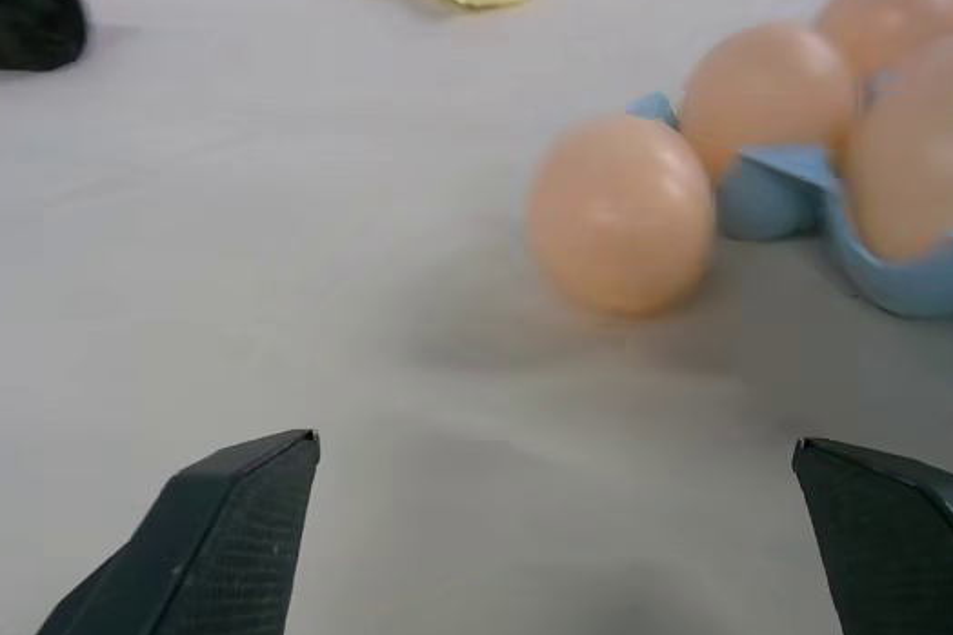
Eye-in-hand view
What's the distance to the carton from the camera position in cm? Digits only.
13.5
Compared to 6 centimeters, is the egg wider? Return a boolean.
false
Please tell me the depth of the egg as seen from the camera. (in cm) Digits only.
13.9
